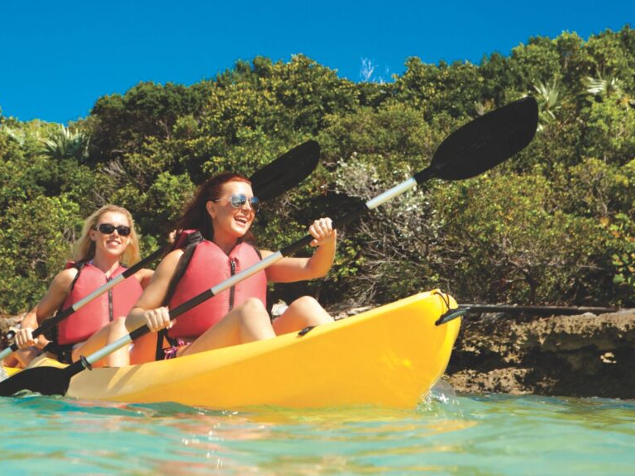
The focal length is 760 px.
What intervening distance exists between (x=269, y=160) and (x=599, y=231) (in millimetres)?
5856

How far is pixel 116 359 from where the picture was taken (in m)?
4.26

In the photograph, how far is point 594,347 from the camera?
6.58 meters

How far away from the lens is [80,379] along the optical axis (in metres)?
4.01

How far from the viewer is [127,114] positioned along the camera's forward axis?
60.1 ft

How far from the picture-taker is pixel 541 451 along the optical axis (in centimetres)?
242

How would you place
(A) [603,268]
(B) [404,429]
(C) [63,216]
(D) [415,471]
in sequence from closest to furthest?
1. (D) [415,471]
2. (B) [404,429]
3. (A) [603,268]
4. (C) [63,216]

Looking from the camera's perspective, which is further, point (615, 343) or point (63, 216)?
point (63, 216)

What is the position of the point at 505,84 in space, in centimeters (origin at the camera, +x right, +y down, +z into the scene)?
(404, -330, 1642)

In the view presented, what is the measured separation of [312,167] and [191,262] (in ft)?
4.33

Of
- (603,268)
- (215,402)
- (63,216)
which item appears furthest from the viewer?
(63,216)

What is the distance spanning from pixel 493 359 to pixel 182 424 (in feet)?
15.4

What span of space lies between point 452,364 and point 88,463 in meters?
5.67

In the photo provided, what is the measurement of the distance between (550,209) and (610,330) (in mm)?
3923

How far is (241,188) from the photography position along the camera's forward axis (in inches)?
158

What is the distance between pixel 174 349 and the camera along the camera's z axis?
12.8 ft

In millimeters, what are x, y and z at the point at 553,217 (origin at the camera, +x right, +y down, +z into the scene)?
(2745, -236, 8923)

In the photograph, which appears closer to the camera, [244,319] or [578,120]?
[244,319]

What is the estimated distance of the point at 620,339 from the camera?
6.43 m

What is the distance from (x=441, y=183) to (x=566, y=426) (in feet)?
25.0

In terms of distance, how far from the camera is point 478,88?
1635cm

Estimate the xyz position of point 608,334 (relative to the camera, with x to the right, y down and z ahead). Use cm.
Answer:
(243, 80, 642)

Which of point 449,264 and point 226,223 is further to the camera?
point 449,264
